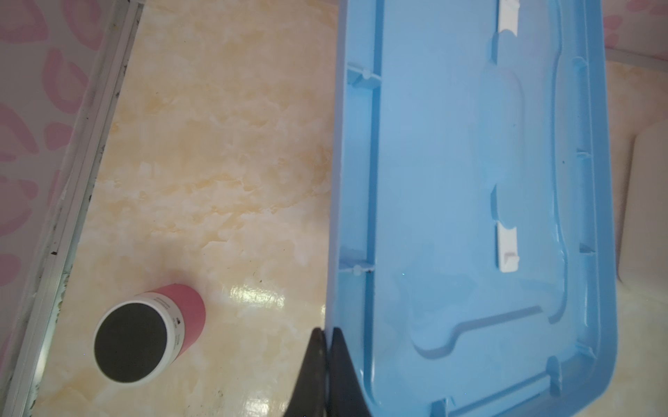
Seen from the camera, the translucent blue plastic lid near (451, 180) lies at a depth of 12.4 centimetres.
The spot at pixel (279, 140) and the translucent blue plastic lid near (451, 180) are 19.2 centimetres apart.
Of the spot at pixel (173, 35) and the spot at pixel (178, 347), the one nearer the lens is the spot at pixel (178, 347).
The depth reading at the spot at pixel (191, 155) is 25.6 centimetres.
